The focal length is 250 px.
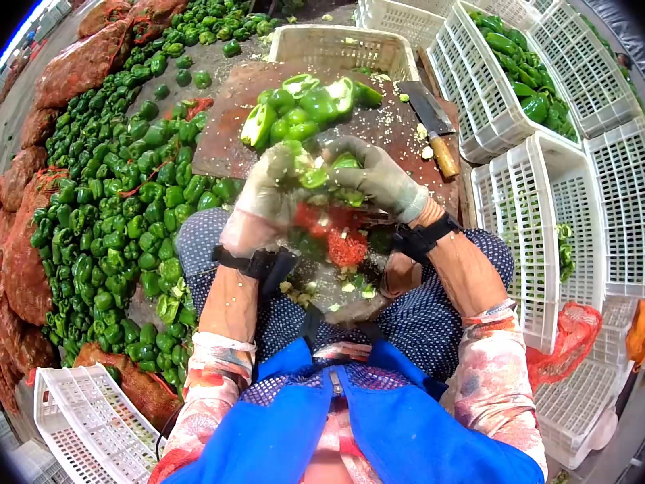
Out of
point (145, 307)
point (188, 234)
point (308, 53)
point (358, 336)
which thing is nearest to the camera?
point (188, 234)

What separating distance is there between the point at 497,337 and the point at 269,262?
30.3 centimetres

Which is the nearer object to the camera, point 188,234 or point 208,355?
point 208,355

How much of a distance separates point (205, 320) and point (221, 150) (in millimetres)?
309

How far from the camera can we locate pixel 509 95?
0.371 metres

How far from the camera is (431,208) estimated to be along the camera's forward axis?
26.8cm

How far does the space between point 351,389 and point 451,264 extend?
0.186 metres

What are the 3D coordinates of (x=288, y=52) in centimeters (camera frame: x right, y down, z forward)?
(-10.6, -58.0, 58.8)

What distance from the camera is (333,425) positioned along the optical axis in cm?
18.3

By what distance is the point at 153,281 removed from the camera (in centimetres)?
62.9

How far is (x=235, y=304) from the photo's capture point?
11.56 inches

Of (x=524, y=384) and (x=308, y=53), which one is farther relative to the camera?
(x=308, y=53)

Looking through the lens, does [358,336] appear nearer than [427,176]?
Yes

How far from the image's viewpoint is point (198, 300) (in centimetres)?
32.4

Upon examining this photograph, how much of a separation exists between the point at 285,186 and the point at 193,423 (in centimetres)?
30.6

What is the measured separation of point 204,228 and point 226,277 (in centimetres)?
7.8

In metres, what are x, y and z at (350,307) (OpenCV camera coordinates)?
(0.081, 0.192, 0.711)

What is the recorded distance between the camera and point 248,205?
0.919 ft

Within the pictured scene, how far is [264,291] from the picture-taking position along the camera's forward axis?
34.2 cm

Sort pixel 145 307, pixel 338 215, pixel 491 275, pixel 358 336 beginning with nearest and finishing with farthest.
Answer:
pixel 491 275 → pixel 358 336 → pixel 338 215 → pixel 145 307

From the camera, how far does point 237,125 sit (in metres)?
0.428

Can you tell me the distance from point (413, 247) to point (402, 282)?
0.317 metres

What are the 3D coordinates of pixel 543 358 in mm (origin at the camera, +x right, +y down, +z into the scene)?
(487, 253, 335)
